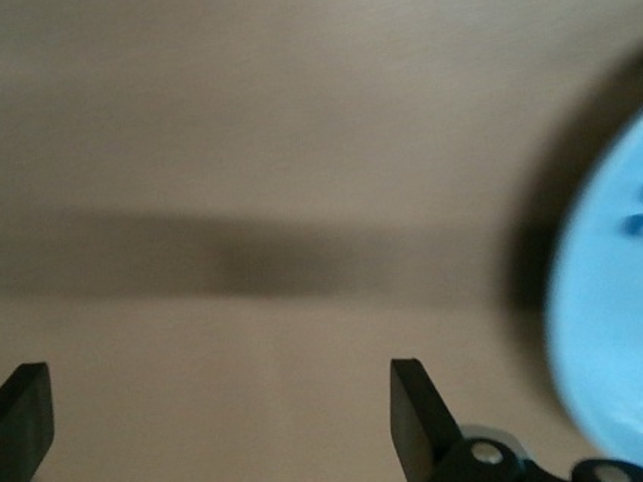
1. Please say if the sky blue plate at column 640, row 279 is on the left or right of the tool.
Right.
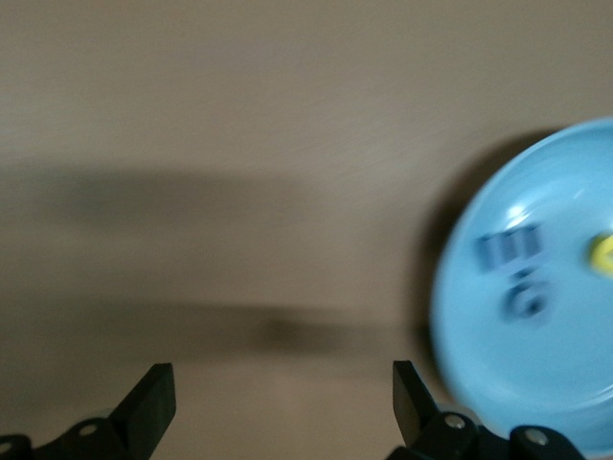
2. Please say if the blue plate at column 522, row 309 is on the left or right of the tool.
Right.
